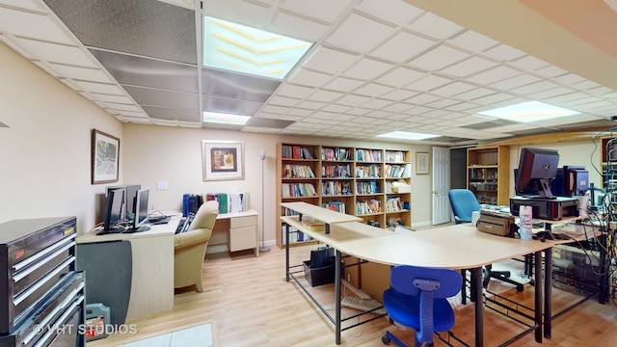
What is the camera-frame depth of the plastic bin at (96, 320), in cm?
202.7
